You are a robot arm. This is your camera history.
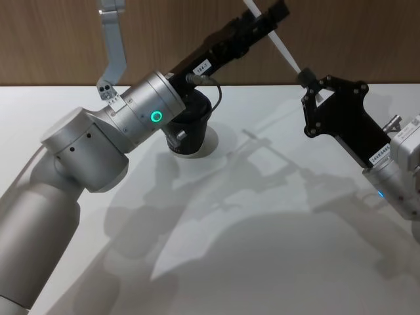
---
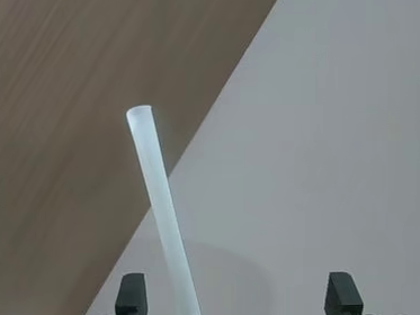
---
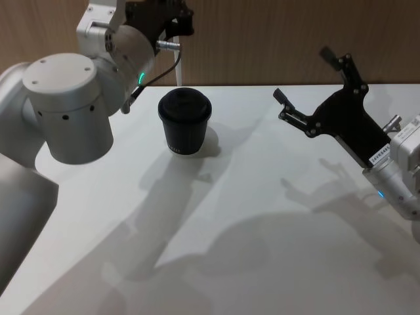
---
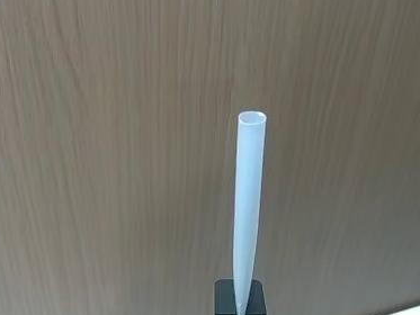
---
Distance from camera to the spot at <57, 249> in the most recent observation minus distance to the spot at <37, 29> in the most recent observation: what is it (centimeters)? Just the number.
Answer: 6.8
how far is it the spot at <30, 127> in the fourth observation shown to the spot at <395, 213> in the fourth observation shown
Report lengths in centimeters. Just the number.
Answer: 34.4
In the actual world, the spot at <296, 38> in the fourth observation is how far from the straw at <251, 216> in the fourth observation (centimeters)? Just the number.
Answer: 19.8
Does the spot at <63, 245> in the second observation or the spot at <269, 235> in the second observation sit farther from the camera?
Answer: spot at <269, 235> in the second observation
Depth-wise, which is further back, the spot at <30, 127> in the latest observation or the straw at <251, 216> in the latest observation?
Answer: spot at <30, 127> in the latest observation
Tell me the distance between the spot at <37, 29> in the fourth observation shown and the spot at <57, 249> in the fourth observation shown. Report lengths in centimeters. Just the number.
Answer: 15.0
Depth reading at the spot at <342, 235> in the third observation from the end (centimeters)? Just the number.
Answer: 63.6
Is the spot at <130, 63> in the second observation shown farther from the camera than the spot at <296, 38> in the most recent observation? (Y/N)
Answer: Y
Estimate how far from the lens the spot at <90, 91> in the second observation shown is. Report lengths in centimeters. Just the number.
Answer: 44.4
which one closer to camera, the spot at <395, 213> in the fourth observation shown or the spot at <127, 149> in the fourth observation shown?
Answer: spot at <127, 149> in the fourth observation shown
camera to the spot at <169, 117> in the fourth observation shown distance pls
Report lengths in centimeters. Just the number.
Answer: 29.6
